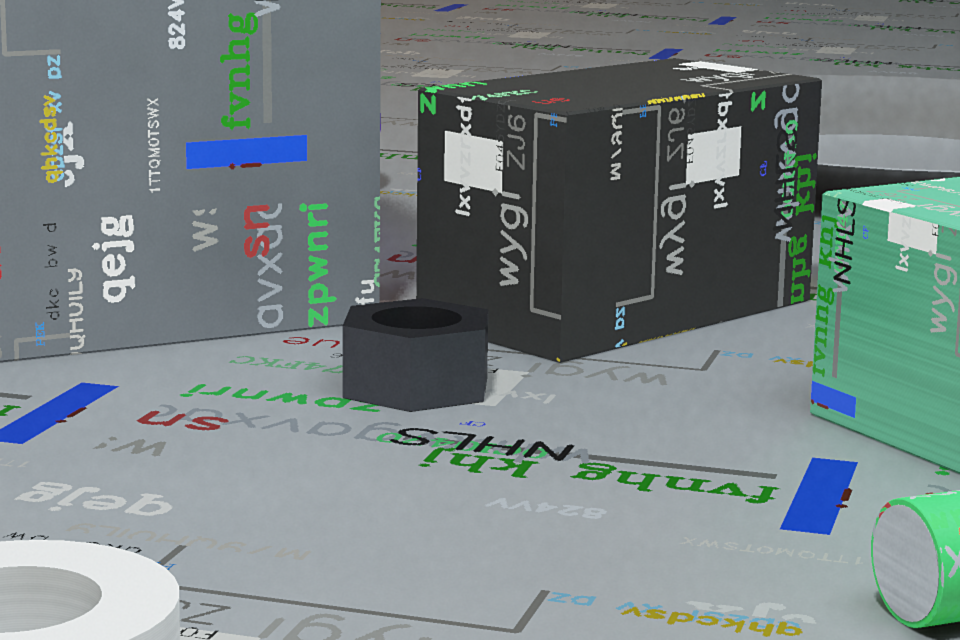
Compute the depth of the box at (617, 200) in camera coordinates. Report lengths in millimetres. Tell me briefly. The scene depth at the box at (617, 200) is 612 millimetres.
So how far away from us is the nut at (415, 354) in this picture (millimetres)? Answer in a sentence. The nut at (415, 354) has a depth from the camera of 556 millimetres.
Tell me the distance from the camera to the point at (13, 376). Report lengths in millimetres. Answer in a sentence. The distance between the lens and the point at (13, 376) is 587 millimetres.
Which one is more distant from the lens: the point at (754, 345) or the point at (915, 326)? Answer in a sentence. Checking the point at (754, 345) against the point at (915, 326), the farther from the camera turns out to be the point at (754, 345).
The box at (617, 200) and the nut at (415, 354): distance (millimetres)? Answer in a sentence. A straight line from the box at (617, 200) to the nut at (415, 354) would be 91 millimetres long.
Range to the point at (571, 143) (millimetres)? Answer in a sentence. The z-distance from the camera to the point at (571, 143) is 594 millimetres.
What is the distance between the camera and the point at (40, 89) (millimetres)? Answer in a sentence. In this image, the depth of the point at (40, 89) is roughly 586 millimetres.
